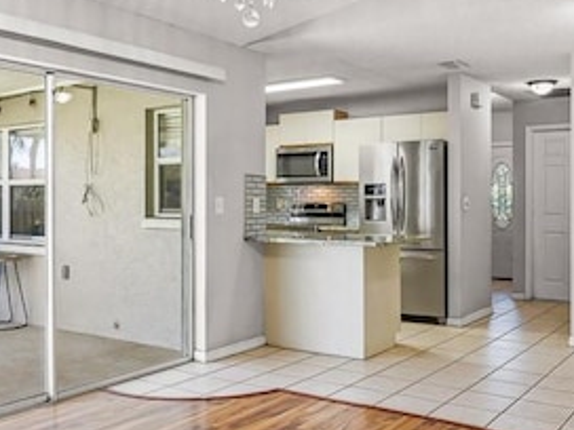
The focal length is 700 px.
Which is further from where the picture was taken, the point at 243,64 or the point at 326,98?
the point at 326,98

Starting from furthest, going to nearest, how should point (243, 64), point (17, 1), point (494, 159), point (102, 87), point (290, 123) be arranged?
point (494, 159) > point (290, 123) > point (243, 64) > point (102, 87) > point (17, 1)

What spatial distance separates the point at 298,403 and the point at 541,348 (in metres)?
2.50

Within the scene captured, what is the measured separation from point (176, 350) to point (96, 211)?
1233 mm

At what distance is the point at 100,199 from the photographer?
4721mm

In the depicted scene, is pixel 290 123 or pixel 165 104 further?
pixel 290 123

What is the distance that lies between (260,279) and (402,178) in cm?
209

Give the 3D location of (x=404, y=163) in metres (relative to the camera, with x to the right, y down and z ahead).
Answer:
(1.18, -0.52, 7.01)

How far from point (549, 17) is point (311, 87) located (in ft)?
10.3

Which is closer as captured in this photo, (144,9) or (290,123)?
(144,9)

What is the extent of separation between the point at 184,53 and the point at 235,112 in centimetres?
68

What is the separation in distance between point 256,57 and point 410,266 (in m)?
2.67

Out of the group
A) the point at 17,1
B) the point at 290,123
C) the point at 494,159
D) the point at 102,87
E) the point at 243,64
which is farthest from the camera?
the point at 494,159

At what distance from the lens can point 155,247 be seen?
511 centimetres

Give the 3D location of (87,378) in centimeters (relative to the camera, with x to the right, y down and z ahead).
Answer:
(-131, 107, 459)

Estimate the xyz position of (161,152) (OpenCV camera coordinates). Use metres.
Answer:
(-0.92, -0.46, 5.12)

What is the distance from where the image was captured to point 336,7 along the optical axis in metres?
4.88

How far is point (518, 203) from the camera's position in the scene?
9040 millimetres

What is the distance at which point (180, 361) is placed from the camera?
201 inches

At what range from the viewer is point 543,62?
19.8ft

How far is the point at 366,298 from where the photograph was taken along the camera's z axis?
530 cm

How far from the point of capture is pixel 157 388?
4.46 meters

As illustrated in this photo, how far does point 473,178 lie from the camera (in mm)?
6976
